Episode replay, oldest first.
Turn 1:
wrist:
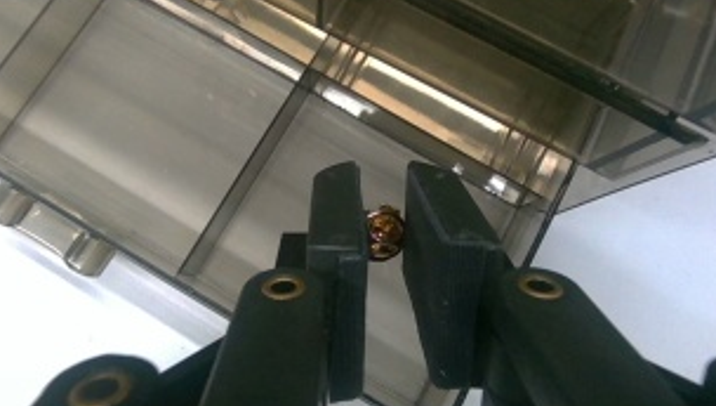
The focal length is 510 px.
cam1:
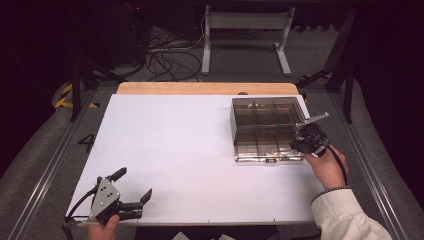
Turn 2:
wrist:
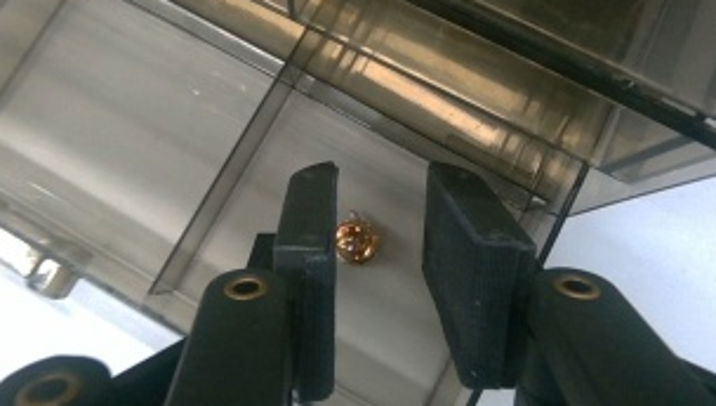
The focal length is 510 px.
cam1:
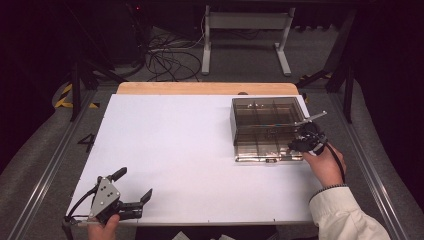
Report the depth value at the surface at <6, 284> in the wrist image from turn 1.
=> 140 mm
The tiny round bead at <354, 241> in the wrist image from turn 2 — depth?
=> 132 mm
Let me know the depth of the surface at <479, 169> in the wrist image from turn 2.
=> 140 mm
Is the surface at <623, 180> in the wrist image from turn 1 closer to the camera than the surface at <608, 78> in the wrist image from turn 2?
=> no
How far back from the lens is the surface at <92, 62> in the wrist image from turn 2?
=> 139 mm
